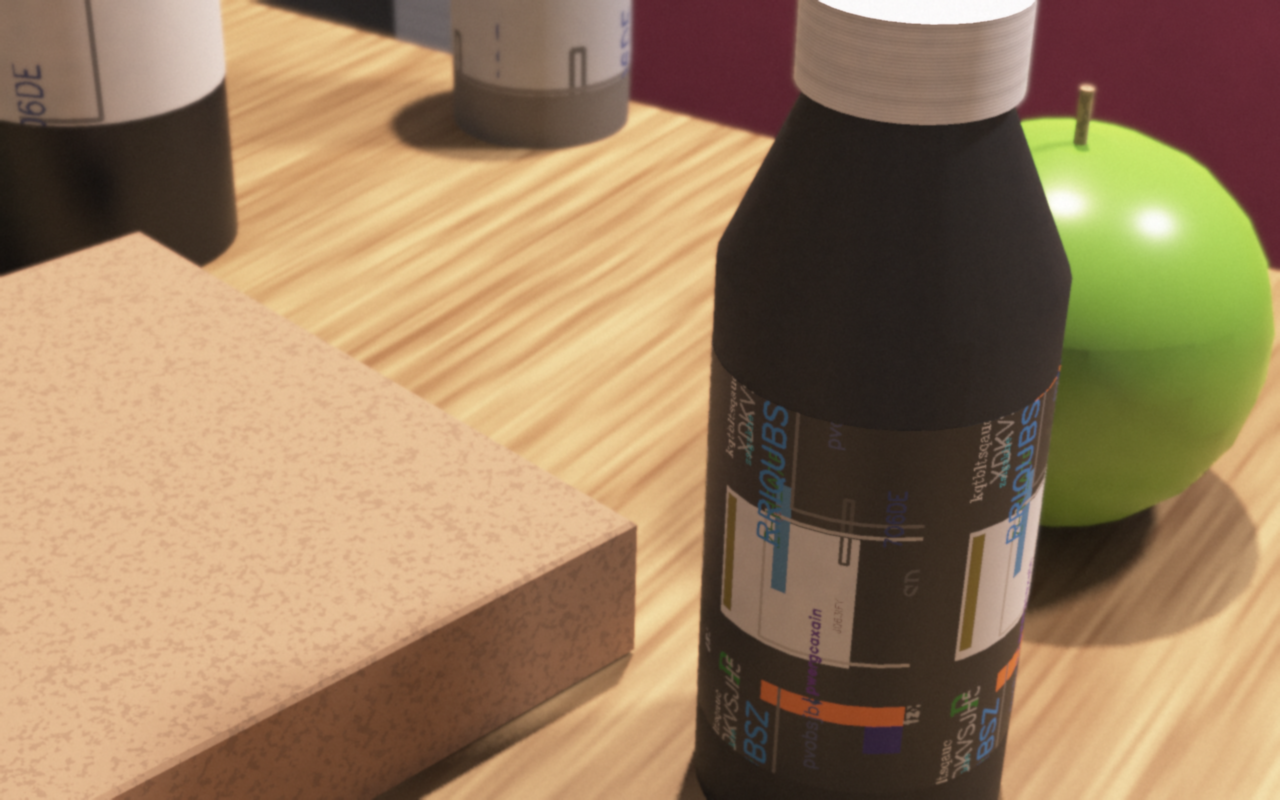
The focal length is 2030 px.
Q: Compare the bottle seen at (879,415) with the point at (110,440): which one is closer to the camera?
a) the bottle seen at (879,415)
b) the point at (110,440)
A: a
Q: Which object has the greater depth, the point at (1248,643) or the point at (110,29)?
a) the point at (110,29)
b) the point at (1248,643)
A: a
Q: Find the distance between the point at (51,416) and the camera.
a) 1159 mm
b) 197 mm
c) 642 mm
d) 355 mm
A: d
Q: depth from camera for the point at (72,279)
a) 401 mm
b) 767 mm
c) 210 mm
d) 1466 mm
A: a
